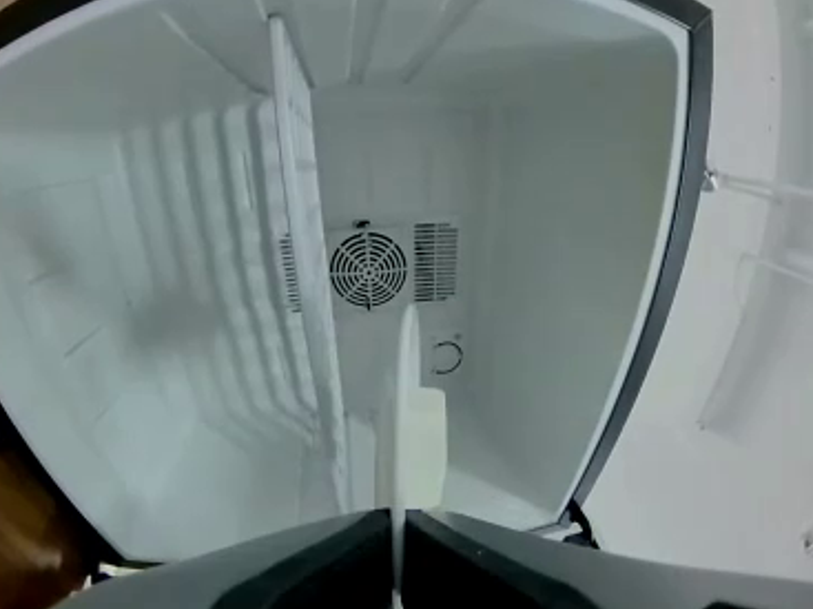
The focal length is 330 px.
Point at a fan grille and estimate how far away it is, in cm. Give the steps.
Pixel: (371, 262)
Endpoints: (341, 296), (395, 241)
Apparent size = √((395 − 341)² + (296 − 241)²) = 77 px
Actual size ≈ 9.0 cm
Distance from the camera = focal length × actual size / apparent size = 330 × 9.0 / 77 = 38.6 cm
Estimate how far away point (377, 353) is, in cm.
42.8
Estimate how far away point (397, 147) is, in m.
0.312
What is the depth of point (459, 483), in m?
0.372
